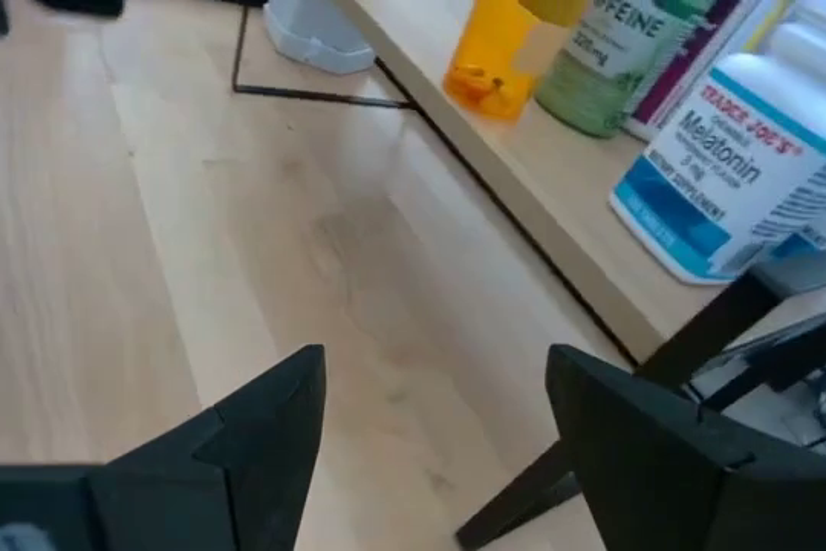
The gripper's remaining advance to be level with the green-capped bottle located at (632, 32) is 13.7 cm.
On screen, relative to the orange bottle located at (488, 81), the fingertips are lower.
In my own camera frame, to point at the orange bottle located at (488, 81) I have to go up.
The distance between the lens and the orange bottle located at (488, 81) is 20.5 cm.
